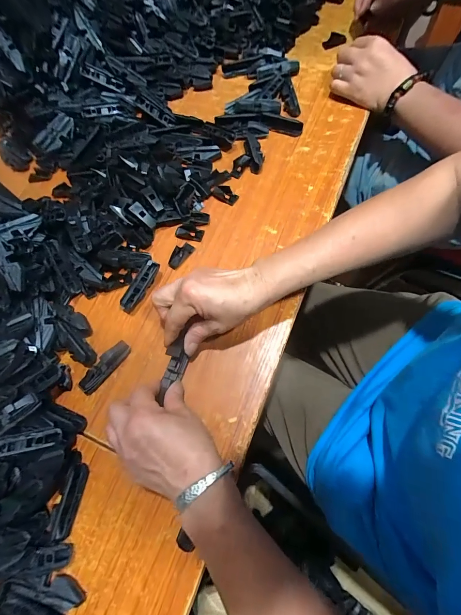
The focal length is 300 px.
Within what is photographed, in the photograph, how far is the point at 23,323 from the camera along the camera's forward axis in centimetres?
35.6

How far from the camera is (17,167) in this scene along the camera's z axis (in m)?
0.533

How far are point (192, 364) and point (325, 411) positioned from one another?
0.240m

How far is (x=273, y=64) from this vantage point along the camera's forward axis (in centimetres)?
51.7

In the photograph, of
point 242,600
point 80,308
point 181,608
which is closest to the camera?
point 242,600

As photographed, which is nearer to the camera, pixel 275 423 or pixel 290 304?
pixel 290 304

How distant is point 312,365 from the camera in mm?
505

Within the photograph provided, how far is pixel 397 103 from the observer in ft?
1.446

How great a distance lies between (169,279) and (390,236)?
0.273 meters

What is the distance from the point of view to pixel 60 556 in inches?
12.14

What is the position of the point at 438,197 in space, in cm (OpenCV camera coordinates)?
(19.5, -10.3, 27.9)

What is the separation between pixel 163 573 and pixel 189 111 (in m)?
0.659

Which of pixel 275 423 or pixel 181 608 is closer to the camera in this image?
pixel 181 608

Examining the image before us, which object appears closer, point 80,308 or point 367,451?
point 367,451

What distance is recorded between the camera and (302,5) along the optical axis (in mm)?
564

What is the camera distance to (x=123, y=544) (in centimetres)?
31.0

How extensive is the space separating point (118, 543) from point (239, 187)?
0.471 meters

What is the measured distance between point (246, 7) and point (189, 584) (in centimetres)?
87.1

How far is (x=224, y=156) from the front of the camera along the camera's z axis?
48.5cm

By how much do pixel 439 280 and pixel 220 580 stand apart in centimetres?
76.2

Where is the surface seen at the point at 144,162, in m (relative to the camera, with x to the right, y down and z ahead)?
(-0.134, -0.226, 0.462)

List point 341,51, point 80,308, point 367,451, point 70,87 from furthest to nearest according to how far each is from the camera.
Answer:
point 70,87 > point 341,51 > point 80,308 > point 367,451

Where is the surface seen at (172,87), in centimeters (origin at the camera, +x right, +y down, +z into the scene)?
(-10.4, -39.8, 53.8)
